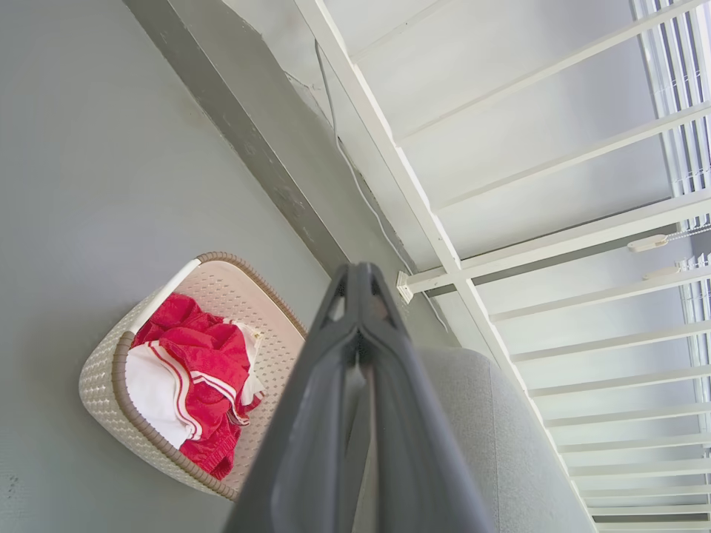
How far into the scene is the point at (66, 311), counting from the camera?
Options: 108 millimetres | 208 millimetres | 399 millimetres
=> 399 millimetres
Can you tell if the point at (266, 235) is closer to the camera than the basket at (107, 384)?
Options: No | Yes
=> No
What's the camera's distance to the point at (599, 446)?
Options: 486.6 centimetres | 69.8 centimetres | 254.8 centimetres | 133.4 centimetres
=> 133.4 centimetres
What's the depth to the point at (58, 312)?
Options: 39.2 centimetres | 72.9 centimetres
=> 39.2 centimetres
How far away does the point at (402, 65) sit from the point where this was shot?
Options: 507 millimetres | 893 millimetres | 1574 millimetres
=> 893 millimetres
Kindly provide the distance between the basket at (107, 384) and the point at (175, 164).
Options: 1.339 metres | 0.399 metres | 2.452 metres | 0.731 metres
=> 0.399 metres
